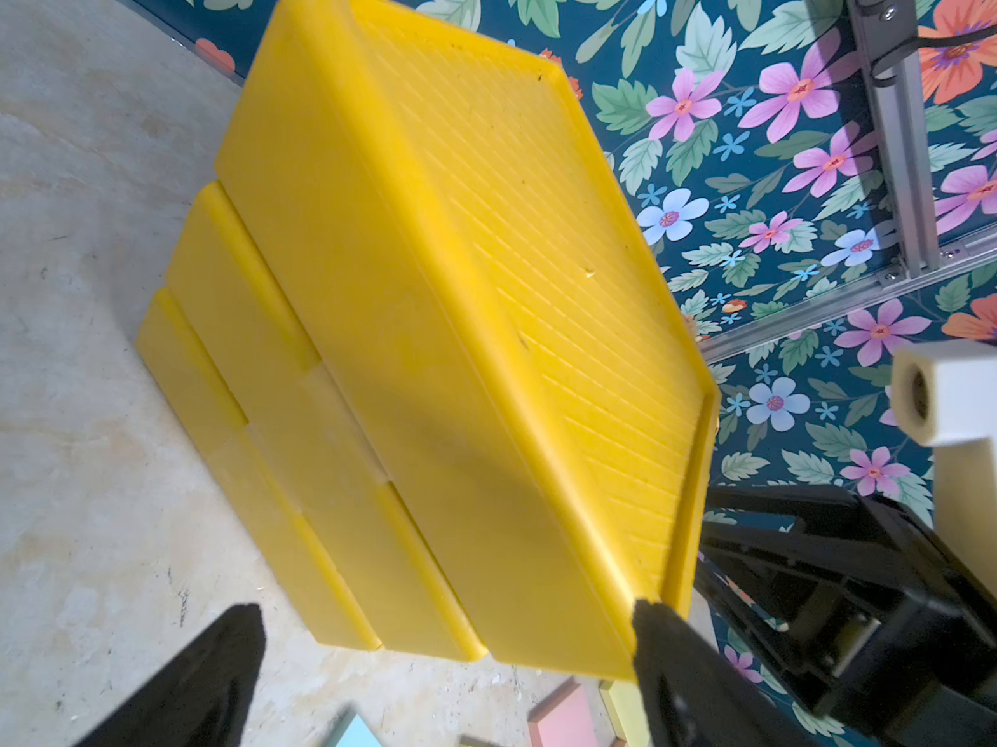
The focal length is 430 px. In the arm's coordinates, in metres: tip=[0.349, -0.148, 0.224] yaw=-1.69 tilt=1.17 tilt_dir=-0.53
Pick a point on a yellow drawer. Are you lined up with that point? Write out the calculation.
Yellow drawer: pixel (168, 345)
Where the gripper would land if lowered vertically: (189, 641)
Offset right in the picture ≈ -0.059 m
Offset up in the picture ≈ 0.122 m
Picture right, in the arm's axes = (cos(yaw), sin(yaw)) = (cos(-1.69), sin(-1.69)) = (-0.119, -0.993)
Picture up, in the arm's axes = (-sin(yaw), cos(yaw)) = (0.993, -0.119)
Move = offset right · picture right + offset up · picture up = -0.059 · (-0.119, -0.993) + 0.122 · (0.993, -0.119) = (0.128, 0.044) m
New position = tip + move = (0.349, -0.148) + (0.128, 0.044) = (0.477, -0.104) m
Distance to move = √(0.128² + 0.044²) = 0.135 m
Lined up (within 0.02 m)? 0.135 ≥ 0.02, so no
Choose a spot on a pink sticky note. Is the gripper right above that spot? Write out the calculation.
Pink sticky note: pixel (562, 726)
Where the gripper would land if lowered vertically: (189, 641)
Offset right in the picture ≈ 0.326 m
Offset up in the picture ≈ -0.061 m
Picture right, in the arm's axes = (cos(yaw), sin(yaw)) = (cos(-1.69), sin(-1.69)) = (-0.119, -0.993)
Picture up, in the arm's axes = (-sin(yaw), cos(yaw)) = (0.993, -0.119)
Move = offset right · picture right + offset up · picture up = 0.326 · (-0.119, -0.993) + (-0.061) · (0.993, -0.119) = (-0.099, -0.316) m
New position = tip + move = (0.349, -0.148) + (-0.099, -0.316) = (0.250, -0.464) m
Distance to move = √((-0.099)² + (-0.316)²) = 0.331 m
Lined up (within 0.02 m)? 0.331 ≥ 0.02, so no
